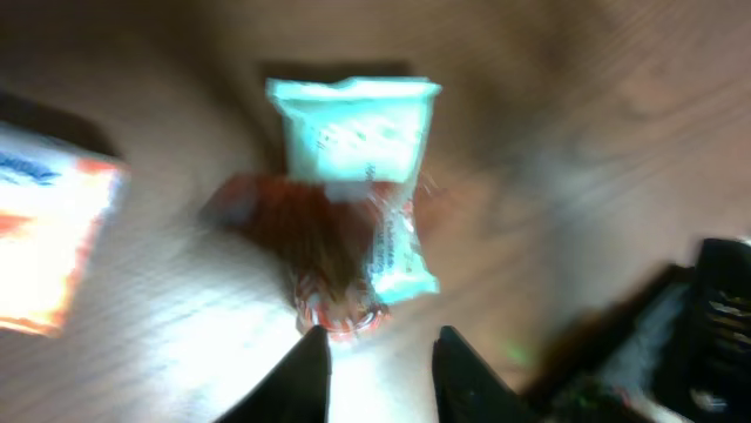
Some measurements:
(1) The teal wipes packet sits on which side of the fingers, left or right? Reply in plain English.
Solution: Should be left.
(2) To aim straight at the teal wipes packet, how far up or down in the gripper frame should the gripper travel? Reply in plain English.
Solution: Jog 30 mm up.
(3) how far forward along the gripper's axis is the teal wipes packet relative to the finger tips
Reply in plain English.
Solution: Approximately 119 mm.
